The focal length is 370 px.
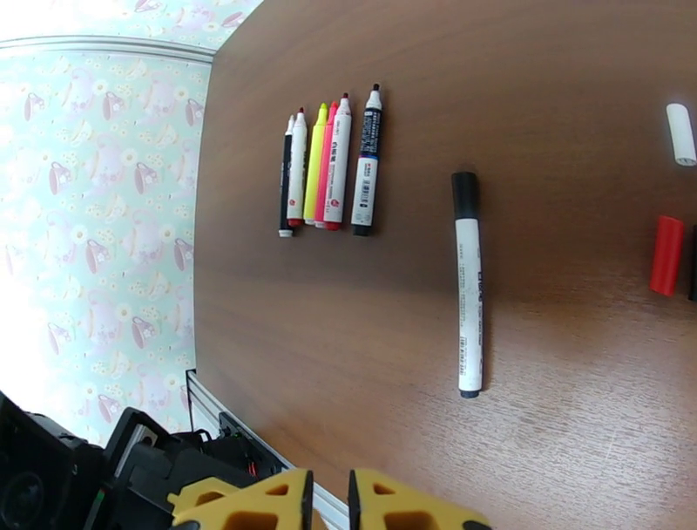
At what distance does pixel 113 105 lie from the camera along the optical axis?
1.879 feet

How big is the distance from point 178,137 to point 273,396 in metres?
0.580

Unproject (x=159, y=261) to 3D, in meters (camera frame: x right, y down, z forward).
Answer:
(-0.373, -0.060, 0.690)

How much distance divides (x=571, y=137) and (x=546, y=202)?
0.044 meters

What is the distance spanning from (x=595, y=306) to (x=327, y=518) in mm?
355

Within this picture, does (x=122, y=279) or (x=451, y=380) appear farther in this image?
(x=122, y=279)

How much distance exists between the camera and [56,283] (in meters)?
0.549

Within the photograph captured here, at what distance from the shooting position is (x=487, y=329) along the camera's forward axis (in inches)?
8.67

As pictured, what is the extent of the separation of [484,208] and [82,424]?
81.4cm

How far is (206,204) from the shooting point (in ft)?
1.999

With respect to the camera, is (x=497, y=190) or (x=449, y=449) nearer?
(x=497, y=190)

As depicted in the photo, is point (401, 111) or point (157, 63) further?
point (157, 63)

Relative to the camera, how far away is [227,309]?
541 mm

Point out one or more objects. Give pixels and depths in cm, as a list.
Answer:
- table [348, 367]: 32.8 cm

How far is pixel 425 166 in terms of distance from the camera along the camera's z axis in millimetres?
252

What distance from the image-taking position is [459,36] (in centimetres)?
21.2

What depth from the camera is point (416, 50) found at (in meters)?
0.245

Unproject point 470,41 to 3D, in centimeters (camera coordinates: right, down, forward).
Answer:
(9.6, -18.2, 20.5)
